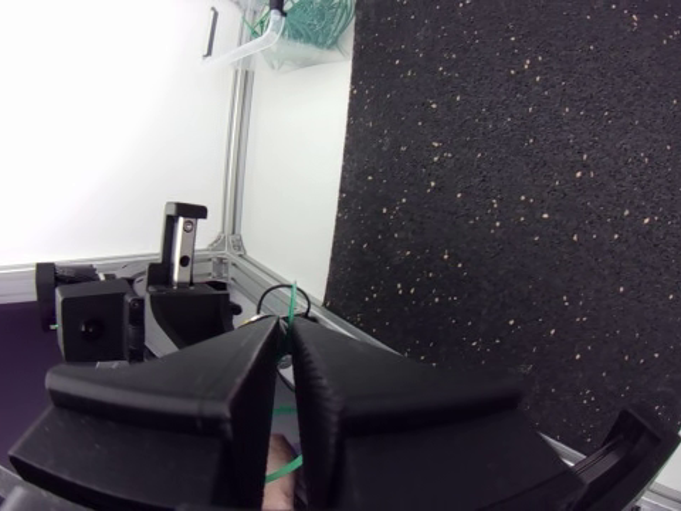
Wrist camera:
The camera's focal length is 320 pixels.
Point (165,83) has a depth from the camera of 0.573 m.
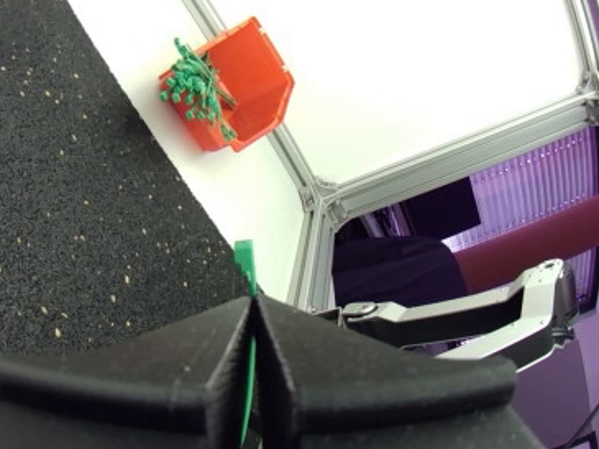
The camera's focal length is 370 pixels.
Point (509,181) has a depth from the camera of 2.557 m.
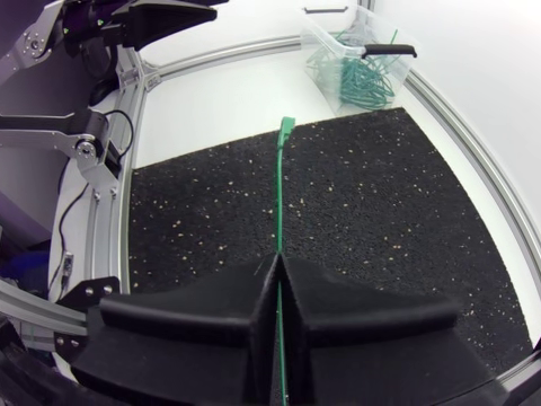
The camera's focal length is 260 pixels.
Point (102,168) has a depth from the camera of 0.366 m.
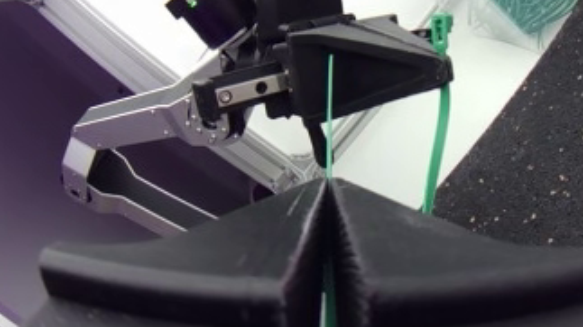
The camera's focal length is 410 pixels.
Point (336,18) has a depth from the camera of 0.234 m.
